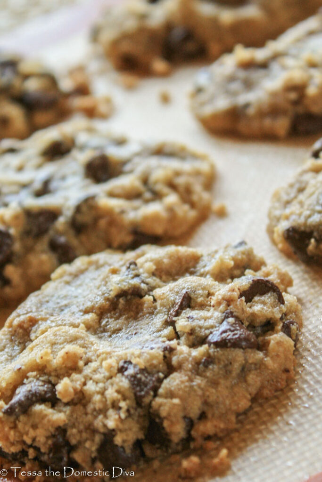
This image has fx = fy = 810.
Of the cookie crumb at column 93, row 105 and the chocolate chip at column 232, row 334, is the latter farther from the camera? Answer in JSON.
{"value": false}
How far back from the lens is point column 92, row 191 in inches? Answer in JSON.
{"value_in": 8.4}
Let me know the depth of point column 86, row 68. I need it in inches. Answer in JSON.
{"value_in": 11.8}
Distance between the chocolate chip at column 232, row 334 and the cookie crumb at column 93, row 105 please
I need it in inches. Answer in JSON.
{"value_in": 5.0}
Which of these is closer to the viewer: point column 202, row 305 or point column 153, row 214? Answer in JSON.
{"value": "point column 202, row 305"}
